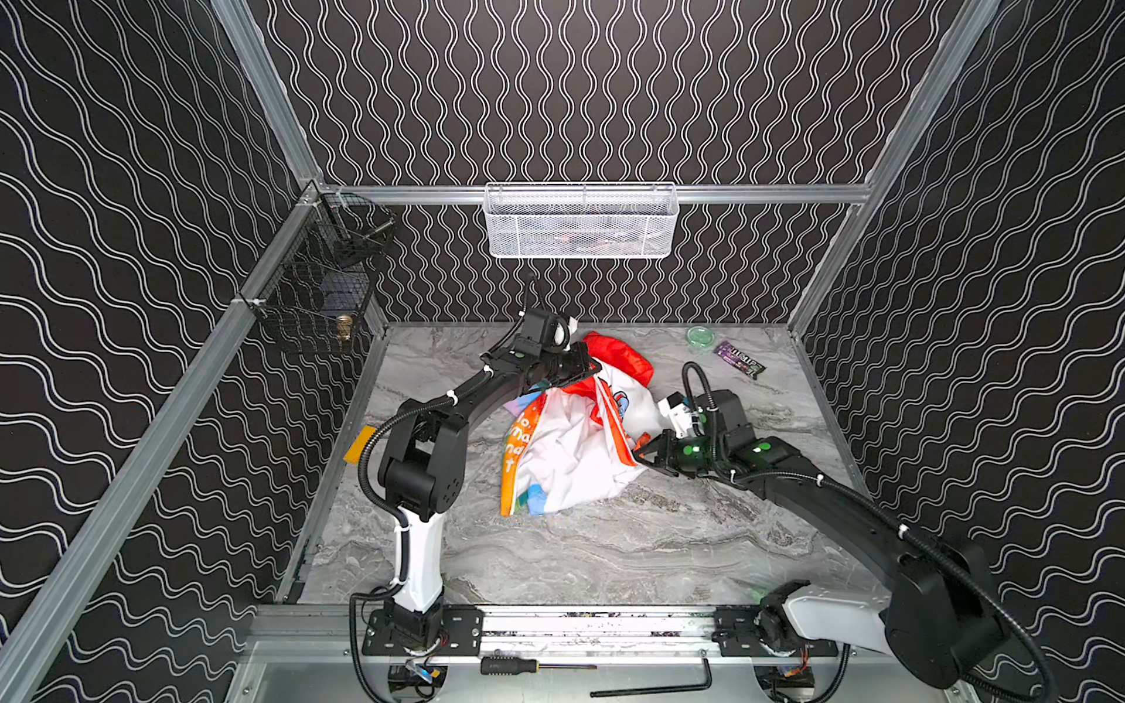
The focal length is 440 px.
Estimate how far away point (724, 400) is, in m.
0.651
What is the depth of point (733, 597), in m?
0.798
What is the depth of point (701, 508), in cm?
90.0
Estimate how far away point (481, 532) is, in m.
0.872
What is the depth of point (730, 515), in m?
0.889
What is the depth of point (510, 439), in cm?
97.5
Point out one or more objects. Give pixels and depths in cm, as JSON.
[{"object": "green round lid", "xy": [702, 340], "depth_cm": 117.8}, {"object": "purple snack wrapper", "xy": [725, 349], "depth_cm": 115.0}, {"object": "black allen key", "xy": [707, 667], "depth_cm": 71.9}]
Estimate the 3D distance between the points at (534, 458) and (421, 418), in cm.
41.0
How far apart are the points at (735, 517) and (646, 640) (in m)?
0.297
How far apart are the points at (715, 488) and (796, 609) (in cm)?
31.6
